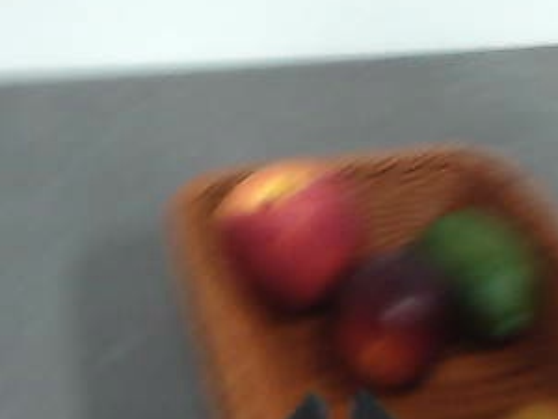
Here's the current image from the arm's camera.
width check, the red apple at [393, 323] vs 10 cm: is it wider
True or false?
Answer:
False
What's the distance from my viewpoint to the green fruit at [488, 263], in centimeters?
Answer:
About 41.3 cm from the camera.
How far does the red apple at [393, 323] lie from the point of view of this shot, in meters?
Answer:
Looks like 0.375 m.
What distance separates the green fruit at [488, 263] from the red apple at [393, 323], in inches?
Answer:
That's roughly 2.6 in.
